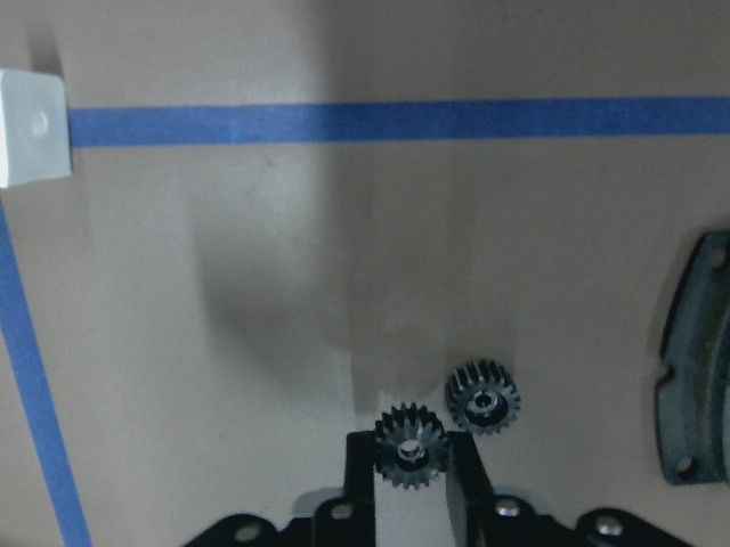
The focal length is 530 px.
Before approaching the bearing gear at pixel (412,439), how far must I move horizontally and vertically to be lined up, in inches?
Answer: 0.0 inches to the right, 0.4 inches up
